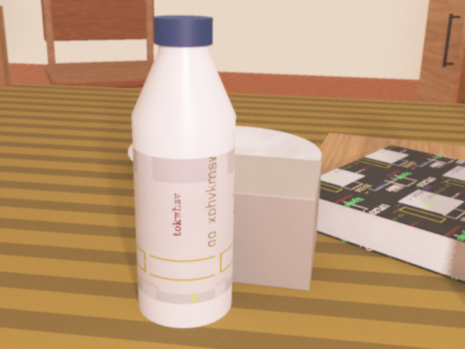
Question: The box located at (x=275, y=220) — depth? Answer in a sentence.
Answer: The box located at (x=275, y=220) appears at a camera distance of 13.7 in.

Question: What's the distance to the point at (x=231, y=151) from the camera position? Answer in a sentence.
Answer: The distance between the camera and the point at (x=231, y=151) comes out to 12.0 in.

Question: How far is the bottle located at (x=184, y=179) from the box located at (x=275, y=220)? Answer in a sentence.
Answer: The estimated distance from the box located at (x=275, y=220) to the bottle located at (x=184, y=179) is 3.1 in.

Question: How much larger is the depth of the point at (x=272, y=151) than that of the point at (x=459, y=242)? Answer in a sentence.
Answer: The extra depth of the point at (x=272, y=151) over the point at (x=459, y=242) is 9.9 in.

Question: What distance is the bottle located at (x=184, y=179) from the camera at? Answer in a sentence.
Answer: The photo places the bottle located at (x=184, y=179) at a depth of 11.5 in.

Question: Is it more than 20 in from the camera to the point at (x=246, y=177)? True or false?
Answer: false

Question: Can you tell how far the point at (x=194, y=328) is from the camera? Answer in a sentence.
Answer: The camera is separated from the point at (x=194, y=328) by 12.6 in.

